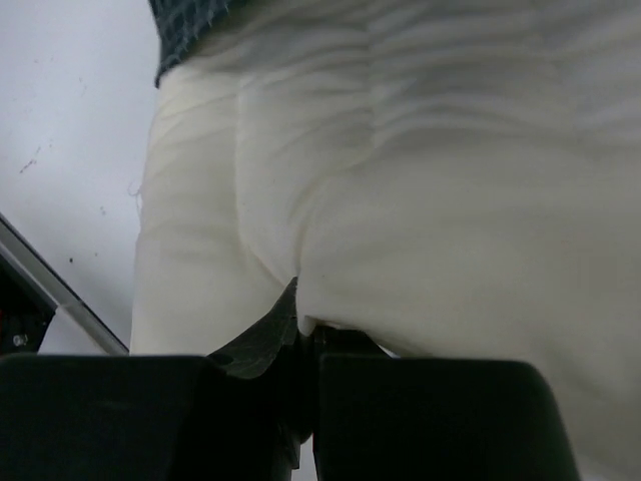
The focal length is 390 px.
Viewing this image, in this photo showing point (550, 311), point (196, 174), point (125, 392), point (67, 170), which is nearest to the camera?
point (125, 392)

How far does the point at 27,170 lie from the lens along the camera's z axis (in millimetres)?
402

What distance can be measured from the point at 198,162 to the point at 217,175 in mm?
18

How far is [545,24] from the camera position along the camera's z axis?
196mm

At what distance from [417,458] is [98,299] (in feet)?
1.265

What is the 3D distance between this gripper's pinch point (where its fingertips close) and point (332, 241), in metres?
0.057

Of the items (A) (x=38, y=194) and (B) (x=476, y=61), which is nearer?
(B) (x=476, y=61)

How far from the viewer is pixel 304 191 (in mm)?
223

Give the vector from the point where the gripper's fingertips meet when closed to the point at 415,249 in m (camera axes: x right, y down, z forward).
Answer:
(0.047, -0.014, 0.038)

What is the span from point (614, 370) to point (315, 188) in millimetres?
162

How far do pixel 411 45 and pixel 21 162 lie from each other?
0.410 m

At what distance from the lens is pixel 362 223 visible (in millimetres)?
199

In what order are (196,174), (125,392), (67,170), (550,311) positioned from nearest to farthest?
(125,392) → (550,311) → (196,174) → (67,170)

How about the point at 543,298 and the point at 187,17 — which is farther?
the point at 187,17

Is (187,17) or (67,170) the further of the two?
(67,170)

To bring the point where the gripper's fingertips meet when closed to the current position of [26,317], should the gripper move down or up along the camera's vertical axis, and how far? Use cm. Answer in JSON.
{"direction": "down", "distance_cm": 5.7}

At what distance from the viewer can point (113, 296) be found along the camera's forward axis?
342 mm

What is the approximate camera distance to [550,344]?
0.170 m

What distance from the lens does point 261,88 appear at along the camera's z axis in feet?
0.829

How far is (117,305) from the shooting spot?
0.339m

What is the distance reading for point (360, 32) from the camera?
0.234 m

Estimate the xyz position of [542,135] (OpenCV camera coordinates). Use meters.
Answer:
(0.104, -0.050, 0.190)

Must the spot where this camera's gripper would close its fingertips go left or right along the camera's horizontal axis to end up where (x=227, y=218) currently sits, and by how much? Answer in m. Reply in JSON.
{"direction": "left", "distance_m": 0.055}

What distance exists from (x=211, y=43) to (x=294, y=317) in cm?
23.2

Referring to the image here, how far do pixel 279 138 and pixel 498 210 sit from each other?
0.429 feet

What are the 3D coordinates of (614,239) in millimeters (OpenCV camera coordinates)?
(128, 1, 173)

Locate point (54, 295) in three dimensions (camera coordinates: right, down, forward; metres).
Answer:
(-0.258, 0.054, 0.371)
